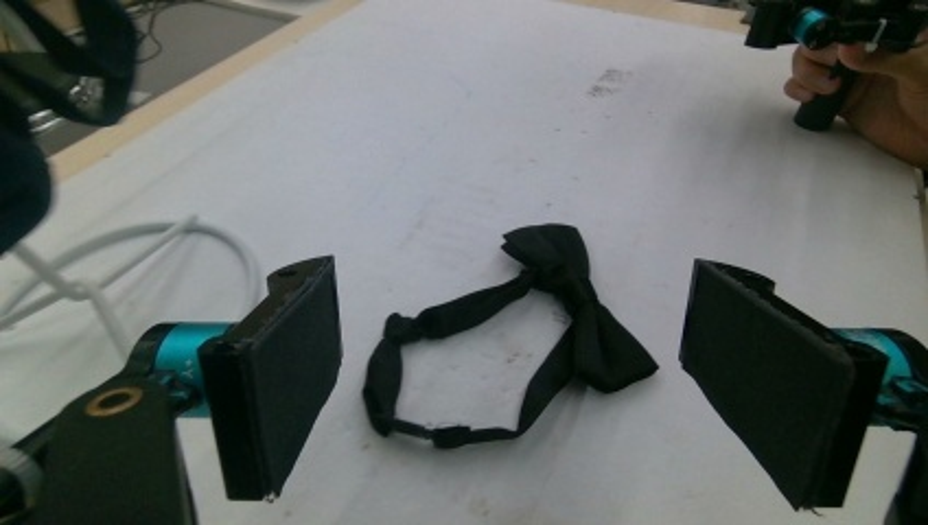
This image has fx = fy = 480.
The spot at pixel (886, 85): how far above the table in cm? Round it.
Roughly 4 cm
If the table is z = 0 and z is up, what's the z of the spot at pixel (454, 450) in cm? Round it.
Roughly 0 cm
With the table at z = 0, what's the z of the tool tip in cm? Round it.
Roughly 11 cm
